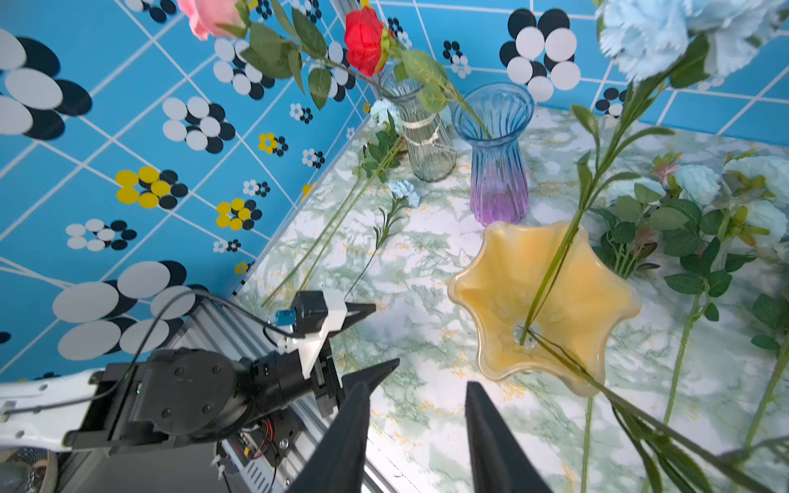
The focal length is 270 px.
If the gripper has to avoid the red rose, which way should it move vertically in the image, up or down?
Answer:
Down
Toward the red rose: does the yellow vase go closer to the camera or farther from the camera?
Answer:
Farther
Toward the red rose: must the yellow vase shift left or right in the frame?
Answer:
Left
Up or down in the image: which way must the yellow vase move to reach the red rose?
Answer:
Up
